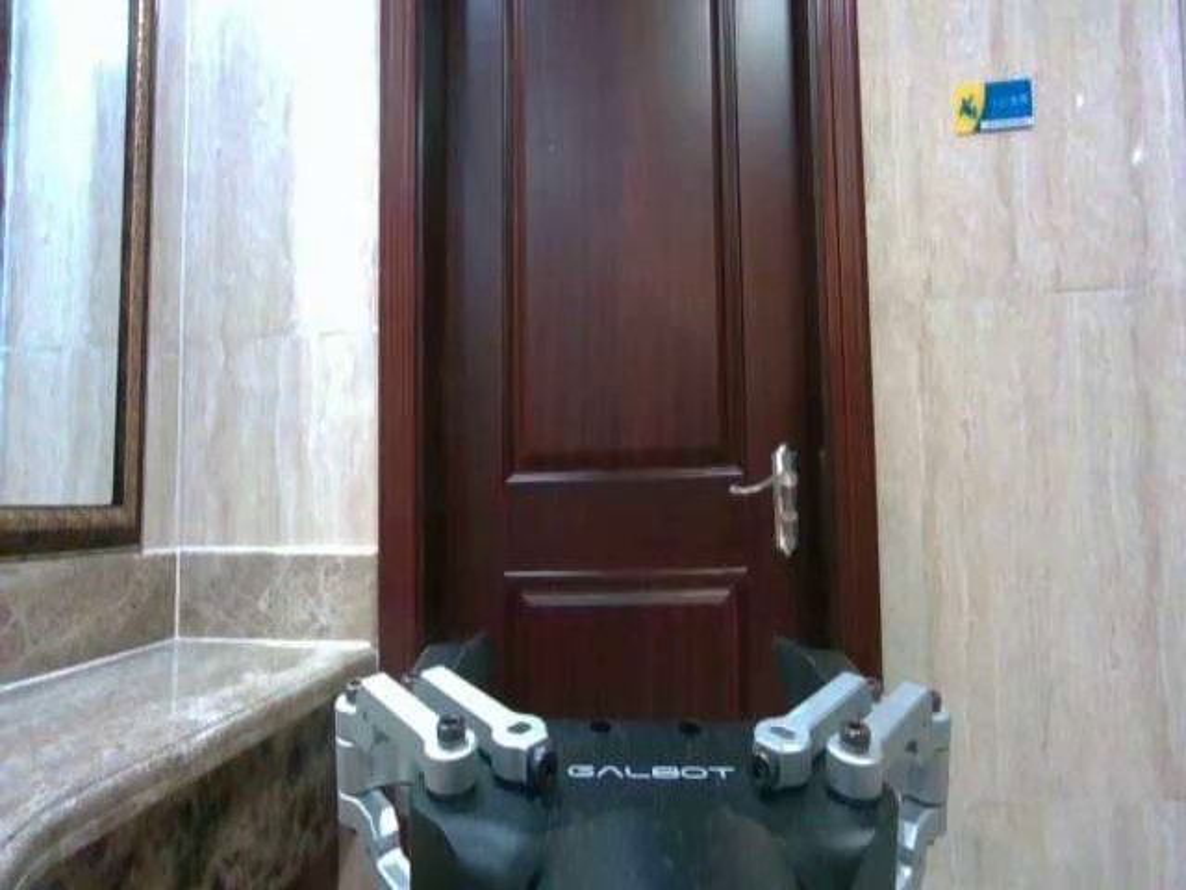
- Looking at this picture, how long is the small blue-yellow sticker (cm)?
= 12.4
